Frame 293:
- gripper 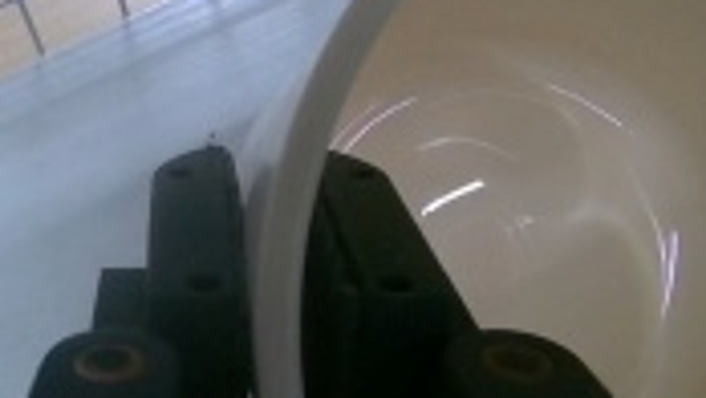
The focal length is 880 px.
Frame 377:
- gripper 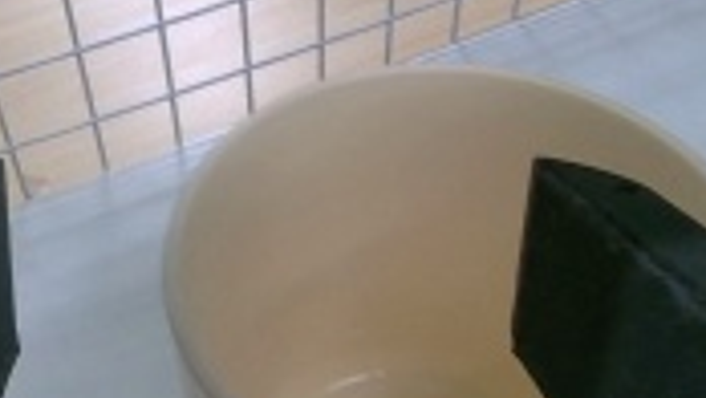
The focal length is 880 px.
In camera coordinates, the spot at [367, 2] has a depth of 35 cm.
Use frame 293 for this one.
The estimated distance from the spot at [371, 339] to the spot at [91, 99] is 15 cm.
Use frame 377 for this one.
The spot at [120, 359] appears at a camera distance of 22 cm.
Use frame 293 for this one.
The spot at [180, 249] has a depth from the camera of 8 cm.
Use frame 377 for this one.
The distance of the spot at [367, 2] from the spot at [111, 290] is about 17 cm.
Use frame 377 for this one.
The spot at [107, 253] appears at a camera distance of 24 cm.
